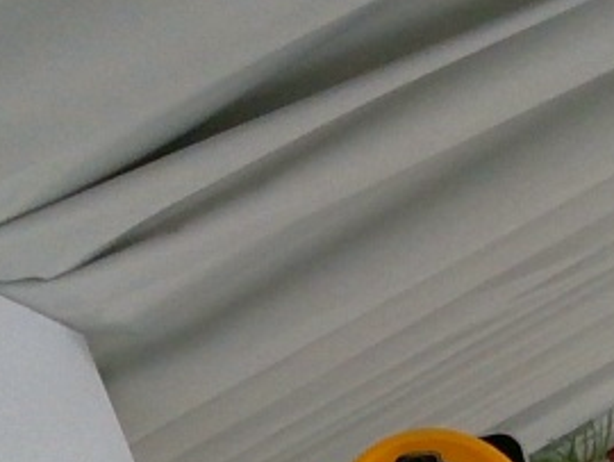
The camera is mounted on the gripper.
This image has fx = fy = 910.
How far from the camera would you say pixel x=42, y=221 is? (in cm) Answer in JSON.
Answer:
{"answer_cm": 74.2}
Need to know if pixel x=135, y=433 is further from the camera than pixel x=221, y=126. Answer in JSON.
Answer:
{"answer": true}
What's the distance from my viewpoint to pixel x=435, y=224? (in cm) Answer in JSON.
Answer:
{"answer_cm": 99.0}
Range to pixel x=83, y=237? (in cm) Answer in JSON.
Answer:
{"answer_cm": 78.1}
